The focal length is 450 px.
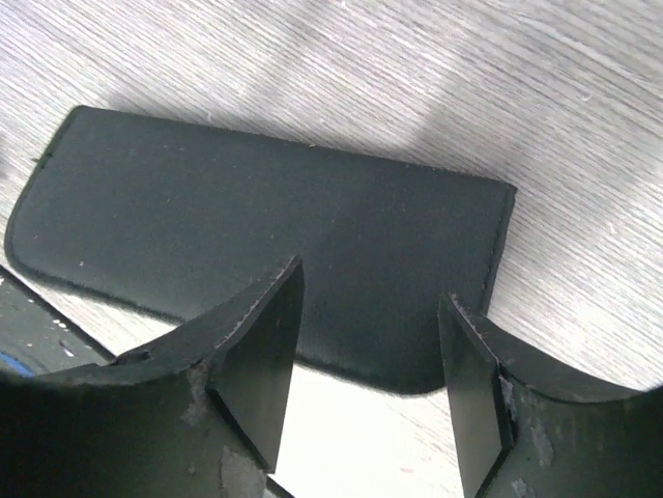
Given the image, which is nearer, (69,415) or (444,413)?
(69,415)

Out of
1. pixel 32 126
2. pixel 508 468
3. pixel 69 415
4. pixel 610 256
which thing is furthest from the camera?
pixel 32 126

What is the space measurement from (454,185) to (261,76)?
107 millimetres

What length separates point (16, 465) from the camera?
0.133 feet

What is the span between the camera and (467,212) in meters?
0.165

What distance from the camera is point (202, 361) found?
0.271 ft

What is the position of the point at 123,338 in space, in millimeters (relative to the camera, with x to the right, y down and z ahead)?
(-131, 57, 298)

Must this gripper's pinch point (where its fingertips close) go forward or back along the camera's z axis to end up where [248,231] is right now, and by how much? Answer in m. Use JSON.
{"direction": "forward", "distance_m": 0.037}

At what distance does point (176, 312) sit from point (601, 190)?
0.176 metres

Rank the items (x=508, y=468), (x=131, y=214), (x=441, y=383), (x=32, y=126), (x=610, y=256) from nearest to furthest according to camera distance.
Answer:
1. (x=508, y=468)
2. (x=441, y=383)
3. (x=610, y=256)
4. (x=131, y=214)
5. (x=32, y=126)

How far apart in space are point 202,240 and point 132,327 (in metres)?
0.134

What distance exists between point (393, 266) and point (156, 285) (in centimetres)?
9.8

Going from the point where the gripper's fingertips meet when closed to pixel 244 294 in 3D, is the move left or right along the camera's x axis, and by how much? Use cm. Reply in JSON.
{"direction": "left", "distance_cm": 3.4}

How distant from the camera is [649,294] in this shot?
17.0cm

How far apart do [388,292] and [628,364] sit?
0.374ft

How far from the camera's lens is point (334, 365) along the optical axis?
16.1cm

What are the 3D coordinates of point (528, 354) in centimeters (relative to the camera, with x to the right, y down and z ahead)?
(4.0, 2.1, 8.7)

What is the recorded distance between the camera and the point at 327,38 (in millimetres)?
196

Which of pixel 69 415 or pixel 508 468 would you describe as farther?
pixel 508 468

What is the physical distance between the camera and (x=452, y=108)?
0.183 metres

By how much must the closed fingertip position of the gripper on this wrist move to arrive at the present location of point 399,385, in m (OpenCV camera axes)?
(0.012, 0.030, 0.004)

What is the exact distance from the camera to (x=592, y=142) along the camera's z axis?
0.165 m

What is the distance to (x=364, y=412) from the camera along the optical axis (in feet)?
0.791

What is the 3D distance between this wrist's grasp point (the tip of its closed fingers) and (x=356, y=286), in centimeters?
1.7

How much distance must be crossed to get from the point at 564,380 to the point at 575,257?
0.125 metres

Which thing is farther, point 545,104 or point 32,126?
point 32,126

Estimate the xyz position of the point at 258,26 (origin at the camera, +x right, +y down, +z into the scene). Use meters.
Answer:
(-0.033, -0.101, 0.207)
